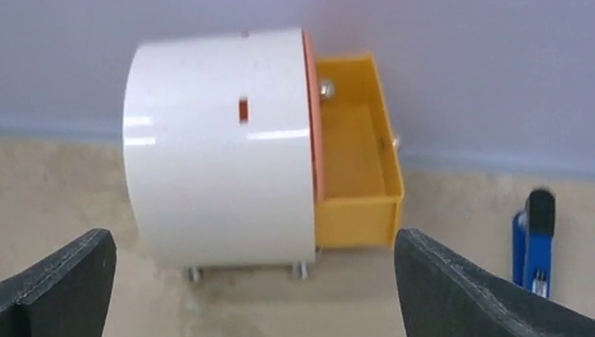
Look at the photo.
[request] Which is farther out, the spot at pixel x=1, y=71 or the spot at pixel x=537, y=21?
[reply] the spot at pixel x=1, y=71
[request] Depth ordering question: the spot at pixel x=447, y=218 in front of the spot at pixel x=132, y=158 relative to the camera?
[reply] no
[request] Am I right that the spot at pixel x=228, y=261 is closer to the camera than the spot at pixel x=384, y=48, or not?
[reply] yes
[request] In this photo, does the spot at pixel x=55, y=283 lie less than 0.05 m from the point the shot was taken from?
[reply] no
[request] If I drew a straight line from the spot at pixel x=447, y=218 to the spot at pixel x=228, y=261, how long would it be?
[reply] 0.293 m
